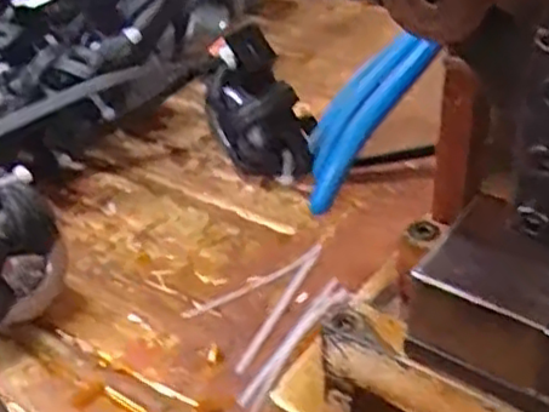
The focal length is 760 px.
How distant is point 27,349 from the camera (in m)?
0.410

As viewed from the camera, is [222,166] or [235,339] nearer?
[235,339]

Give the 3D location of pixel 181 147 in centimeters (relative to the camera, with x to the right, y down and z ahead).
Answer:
(-6.9, -4.4, 56.5)

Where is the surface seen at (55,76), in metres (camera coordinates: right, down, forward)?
(-0.149, -0.087, 0.515)

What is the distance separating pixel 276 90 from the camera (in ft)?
1.632

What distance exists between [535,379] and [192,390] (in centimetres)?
18.7

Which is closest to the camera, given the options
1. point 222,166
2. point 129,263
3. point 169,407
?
point 169,407

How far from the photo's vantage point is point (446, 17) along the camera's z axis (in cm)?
25.4

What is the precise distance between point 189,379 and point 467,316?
17.8 cm

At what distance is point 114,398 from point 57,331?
0.059 metres

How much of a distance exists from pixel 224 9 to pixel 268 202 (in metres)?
0.209

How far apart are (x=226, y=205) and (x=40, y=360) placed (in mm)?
159

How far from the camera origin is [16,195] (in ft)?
1.329

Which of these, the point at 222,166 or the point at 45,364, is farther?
the point at 222,166

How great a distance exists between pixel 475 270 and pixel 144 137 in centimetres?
36.1

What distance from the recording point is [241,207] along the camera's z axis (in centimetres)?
50.4

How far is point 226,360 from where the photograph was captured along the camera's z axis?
398 millimetres

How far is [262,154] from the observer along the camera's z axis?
50.2 cm

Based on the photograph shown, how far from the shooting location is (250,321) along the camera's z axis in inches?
16.49

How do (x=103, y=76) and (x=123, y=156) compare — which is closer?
(x=103, y=76)

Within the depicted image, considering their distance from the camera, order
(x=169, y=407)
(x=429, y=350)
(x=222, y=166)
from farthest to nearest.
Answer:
(x=222, y=166), (x=169, y=407), (x=429, y=350)

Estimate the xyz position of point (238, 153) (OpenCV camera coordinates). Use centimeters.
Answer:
(-2.5, -3.6, 52.1)

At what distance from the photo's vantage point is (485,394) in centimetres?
27.2
